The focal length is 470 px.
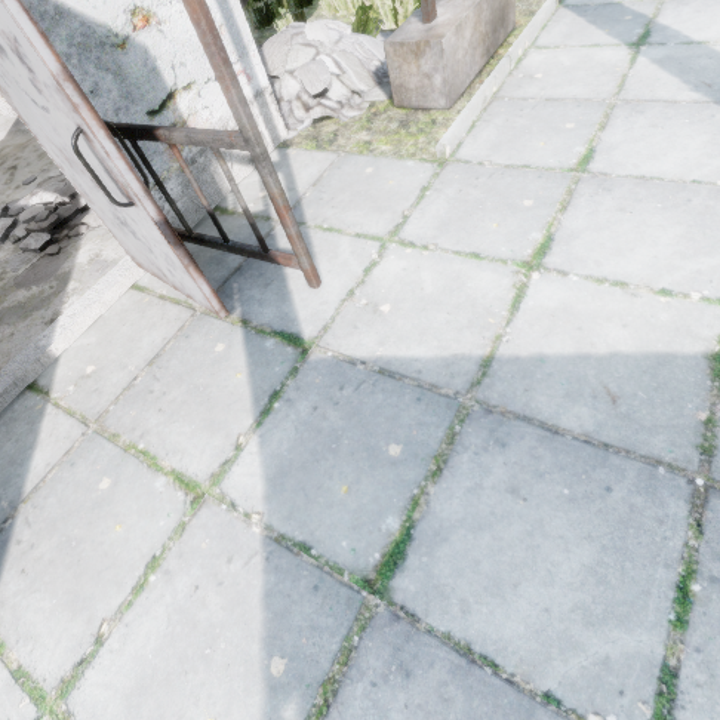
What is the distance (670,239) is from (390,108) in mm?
2902

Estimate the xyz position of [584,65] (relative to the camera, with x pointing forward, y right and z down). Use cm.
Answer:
(412, 202, -265)

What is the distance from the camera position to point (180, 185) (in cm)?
380

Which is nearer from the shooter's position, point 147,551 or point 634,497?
point 634,497

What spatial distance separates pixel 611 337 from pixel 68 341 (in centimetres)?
355

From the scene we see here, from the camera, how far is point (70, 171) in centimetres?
289

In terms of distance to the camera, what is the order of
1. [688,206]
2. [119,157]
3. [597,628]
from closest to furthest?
[597,628]
[119,157]
[688,206]

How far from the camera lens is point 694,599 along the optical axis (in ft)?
5.70

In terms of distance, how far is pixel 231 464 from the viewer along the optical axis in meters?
2.52

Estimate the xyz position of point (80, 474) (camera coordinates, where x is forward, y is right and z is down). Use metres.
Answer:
(2.72, -1.58, 0.64)

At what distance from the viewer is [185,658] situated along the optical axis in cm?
202

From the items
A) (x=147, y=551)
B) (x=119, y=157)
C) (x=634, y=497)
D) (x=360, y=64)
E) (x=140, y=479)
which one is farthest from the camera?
(x=360, y=64)

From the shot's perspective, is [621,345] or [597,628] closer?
[597,628]

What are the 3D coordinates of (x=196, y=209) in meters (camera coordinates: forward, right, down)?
(4.01, -1.40, -1.30)

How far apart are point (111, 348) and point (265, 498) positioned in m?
1.76

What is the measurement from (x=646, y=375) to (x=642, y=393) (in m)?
0.11

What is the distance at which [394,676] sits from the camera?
1817 mm

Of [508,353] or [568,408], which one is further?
[508,353]

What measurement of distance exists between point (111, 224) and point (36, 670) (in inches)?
99.9

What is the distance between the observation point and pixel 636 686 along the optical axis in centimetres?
164

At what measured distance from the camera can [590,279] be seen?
2687 mm

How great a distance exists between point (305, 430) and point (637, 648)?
64.2 inches

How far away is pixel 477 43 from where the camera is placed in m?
4.29
